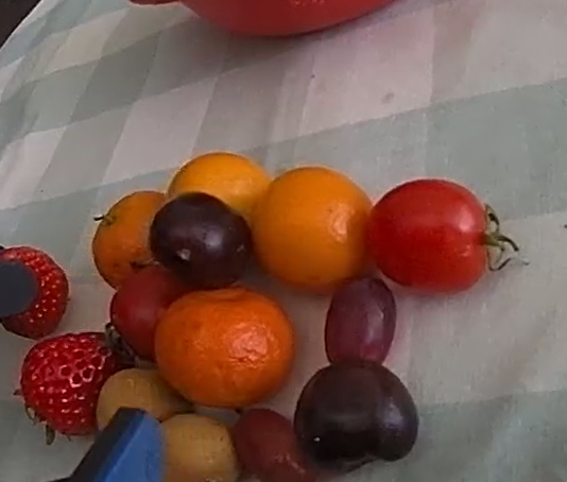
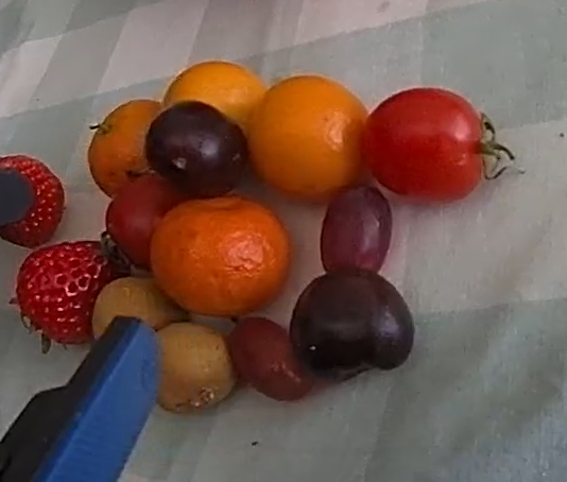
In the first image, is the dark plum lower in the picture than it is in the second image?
yes
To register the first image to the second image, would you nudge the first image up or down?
up
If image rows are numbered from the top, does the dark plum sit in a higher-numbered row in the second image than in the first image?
no
